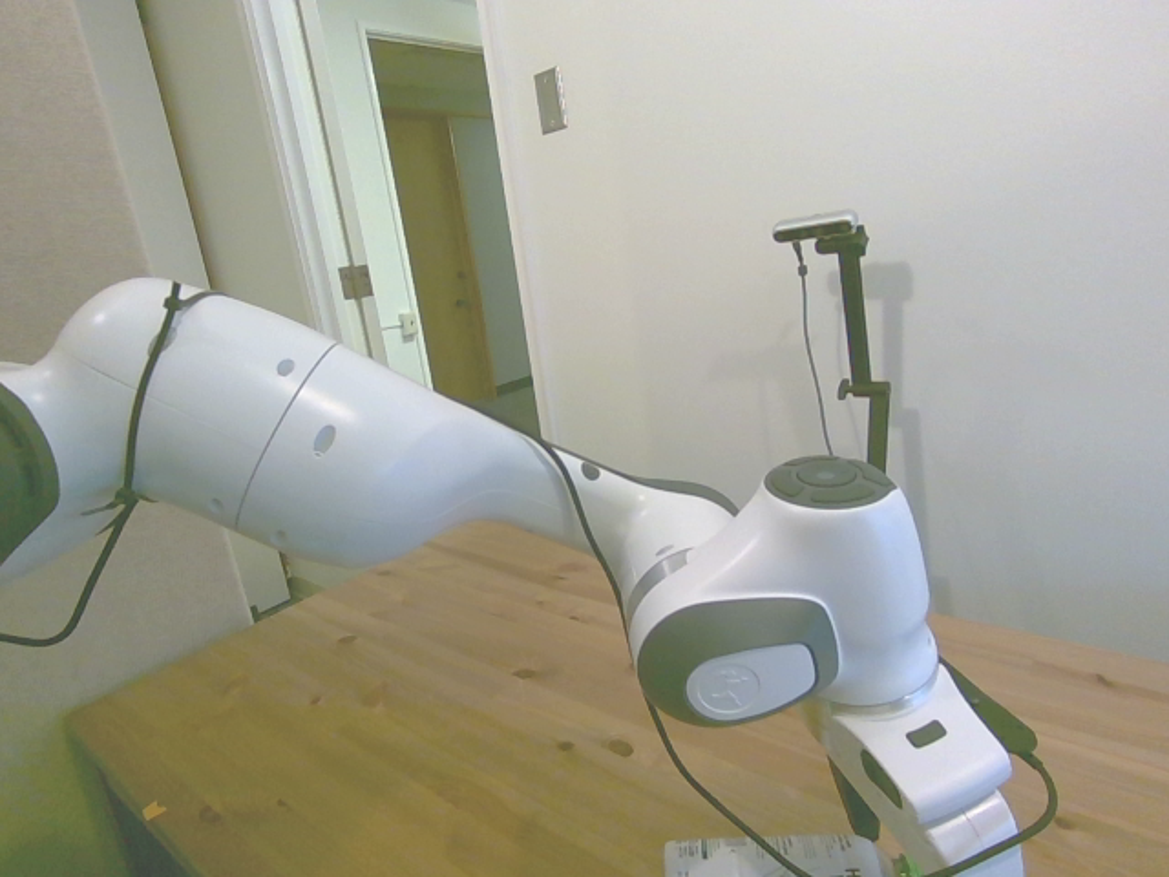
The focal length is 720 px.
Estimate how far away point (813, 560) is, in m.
0.38
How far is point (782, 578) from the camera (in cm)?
38.5
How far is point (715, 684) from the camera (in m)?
0.39
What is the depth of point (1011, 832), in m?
0.39
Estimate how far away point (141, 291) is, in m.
0.33
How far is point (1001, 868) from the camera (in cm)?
38.7
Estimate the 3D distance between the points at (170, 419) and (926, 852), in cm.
46.5
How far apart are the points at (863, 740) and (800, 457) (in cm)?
16.4
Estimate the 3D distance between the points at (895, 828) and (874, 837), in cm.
12.8
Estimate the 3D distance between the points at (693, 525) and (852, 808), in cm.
27.9
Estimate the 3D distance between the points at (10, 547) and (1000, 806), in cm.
49.3
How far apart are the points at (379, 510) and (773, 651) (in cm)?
21.3
